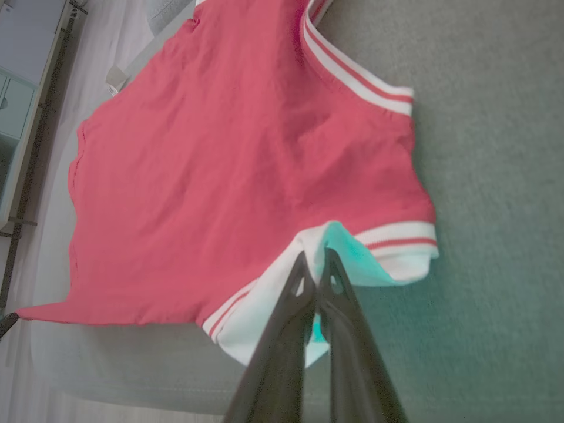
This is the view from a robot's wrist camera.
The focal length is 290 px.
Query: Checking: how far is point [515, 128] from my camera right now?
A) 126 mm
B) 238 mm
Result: A
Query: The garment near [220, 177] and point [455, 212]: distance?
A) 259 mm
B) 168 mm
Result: B
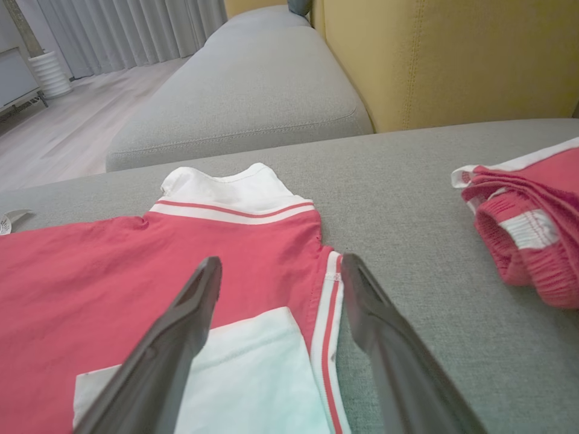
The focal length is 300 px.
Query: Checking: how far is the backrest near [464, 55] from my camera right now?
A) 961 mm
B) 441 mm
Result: B
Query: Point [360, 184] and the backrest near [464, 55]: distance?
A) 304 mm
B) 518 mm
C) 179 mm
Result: A
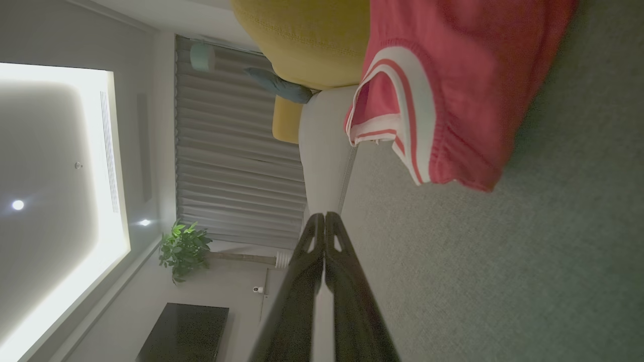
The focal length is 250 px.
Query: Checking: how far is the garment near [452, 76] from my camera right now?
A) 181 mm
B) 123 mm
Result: B
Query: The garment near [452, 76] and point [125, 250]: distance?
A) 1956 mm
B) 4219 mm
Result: B
